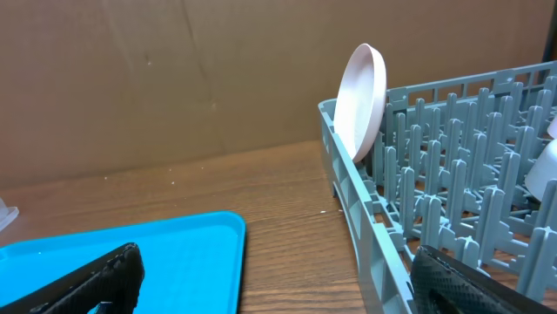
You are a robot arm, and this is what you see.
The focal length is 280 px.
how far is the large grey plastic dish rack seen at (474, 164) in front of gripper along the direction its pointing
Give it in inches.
9.3 in
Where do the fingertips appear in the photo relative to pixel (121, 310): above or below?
above
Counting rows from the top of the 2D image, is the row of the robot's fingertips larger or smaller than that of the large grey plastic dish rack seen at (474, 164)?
larger
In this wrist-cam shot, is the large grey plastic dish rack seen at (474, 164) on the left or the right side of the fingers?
right
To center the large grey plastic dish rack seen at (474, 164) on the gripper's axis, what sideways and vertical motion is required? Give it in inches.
right 9.5 in, down 3.2 in
